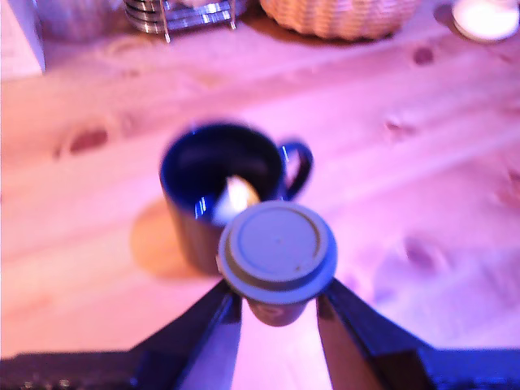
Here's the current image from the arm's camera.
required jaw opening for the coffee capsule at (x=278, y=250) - 36mm.
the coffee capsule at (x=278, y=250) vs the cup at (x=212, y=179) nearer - The coffee capsule.
